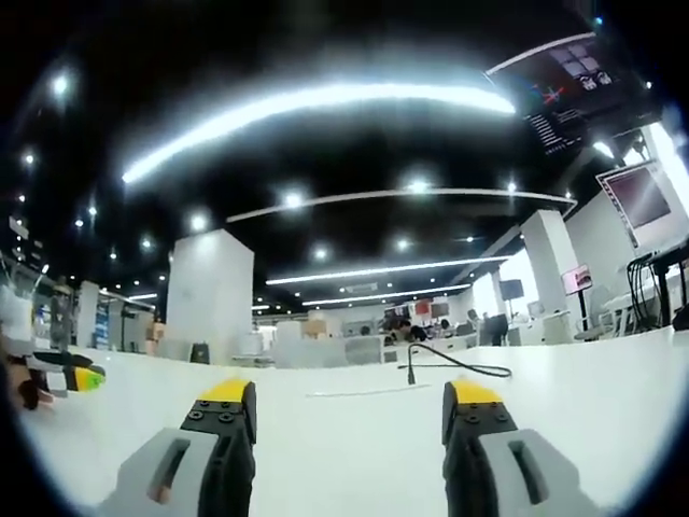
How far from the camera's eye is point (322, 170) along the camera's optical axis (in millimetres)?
2637

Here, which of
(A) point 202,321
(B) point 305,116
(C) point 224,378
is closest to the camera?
(C) point 224,378

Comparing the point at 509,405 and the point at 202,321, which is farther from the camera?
the point at 202,321

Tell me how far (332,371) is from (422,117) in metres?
2.428

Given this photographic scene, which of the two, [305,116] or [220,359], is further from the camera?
[220,359]

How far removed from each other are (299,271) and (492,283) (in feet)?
16.967

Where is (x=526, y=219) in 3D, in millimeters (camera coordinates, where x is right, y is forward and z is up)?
(3682, 3532, 1125)

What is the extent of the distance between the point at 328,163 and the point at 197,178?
179.2 cm

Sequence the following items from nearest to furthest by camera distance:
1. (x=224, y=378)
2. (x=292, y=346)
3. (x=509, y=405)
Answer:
(x=509, y=405) < (x=224, y=378) < (x=292, y=346)

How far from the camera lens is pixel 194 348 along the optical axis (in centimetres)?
217.5

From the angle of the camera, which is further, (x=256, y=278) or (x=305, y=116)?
(x=256, y=278)

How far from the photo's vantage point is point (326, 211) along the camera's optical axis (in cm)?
351.8

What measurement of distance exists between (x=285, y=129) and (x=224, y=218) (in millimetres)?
1583

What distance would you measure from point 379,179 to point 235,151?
73.26 inches

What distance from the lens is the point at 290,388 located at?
0.573m

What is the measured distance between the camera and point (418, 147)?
2.289 m

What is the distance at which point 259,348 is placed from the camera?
8.288 ft

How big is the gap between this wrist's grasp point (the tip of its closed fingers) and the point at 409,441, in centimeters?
16.4

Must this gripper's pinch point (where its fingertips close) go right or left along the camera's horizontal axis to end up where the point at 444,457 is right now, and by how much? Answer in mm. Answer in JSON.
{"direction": "right", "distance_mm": 79}

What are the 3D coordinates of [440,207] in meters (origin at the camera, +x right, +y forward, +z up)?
(1.547, 3.470, 1.108)

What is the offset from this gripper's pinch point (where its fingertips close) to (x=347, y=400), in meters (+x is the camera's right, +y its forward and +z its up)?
(-0.013, 0.300, -0.210)

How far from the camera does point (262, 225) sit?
3682 mm

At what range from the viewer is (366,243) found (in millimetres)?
4526

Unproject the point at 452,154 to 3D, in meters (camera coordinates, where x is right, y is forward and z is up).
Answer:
(1.306, 2.351, 1.489)

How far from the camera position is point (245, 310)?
3314 mm

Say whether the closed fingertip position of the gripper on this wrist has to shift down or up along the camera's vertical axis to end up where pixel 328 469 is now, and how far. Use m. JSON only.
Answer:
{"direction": "down", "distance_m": 0.128}

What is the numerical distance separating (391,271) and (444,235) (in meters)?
1.520
